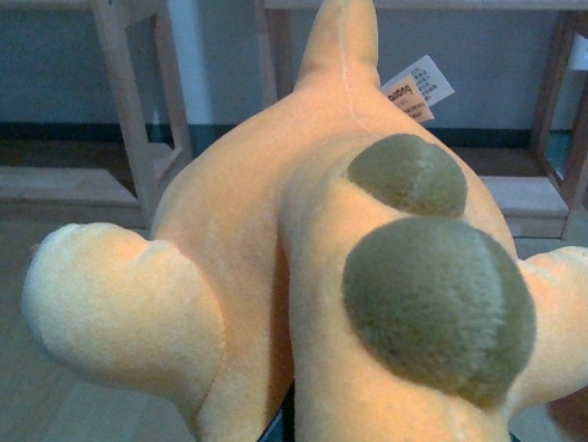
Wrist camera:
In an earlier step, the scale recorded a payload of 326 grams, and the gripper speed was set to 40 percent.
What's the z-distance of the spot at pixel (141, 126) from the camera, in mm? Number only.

995

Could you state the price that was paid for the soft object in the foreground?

I cannot tell from the photo what price was paid for it.

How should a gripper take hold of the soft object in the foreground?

It should close gently around a thick part of the body and avoid pulling on the sewn-in tag.

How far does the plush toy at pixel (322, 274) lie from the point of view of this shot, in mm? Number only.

67

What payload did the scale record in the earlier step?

326 grams

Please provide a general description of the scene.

A soft orange plush toy with rounded limbs and dark greenish patches fills most of the view, and a white tag is attached near its narrow upper end. Behind it stand pale wooden furniture frames with upright legs and low horizontal boards. A bluish-grey wall is visible in the background.

